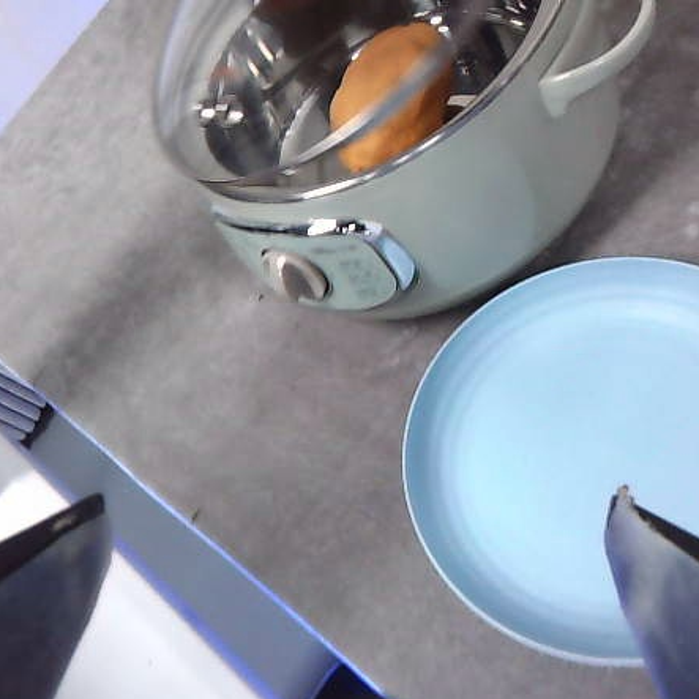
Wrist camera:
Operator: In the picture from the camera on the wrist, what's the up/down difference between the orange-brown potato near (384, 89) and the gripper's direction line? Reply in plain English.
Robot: On the wrist cam picture, the orange-brown potato near (384, 89) is away from where the fingers aim, vertically, by 7.8 centimeters up.
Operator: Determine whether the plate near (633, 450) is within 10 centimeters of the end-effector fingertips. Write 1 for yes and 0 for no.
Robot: 0
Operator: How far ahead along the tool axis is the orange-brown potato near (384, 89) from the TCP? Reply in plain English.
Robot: For the fingertips to be even with the orange-brown potato near (384, 89), the arm must advance 30.7 centimeters.
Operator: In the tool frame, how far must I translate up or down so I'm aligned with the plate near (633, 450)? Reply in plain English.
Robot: For the arm to point straight at the plate near (633, 450), its up/down shift in the tool frame is 8.8 centimeters down.
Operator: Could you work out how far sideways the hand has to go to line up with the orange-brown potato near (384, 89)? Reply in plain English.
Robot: With respect to the gripper tips, the lateral displacement of the orange-brown potato near (384, 89) is 1.3 centimeters right.
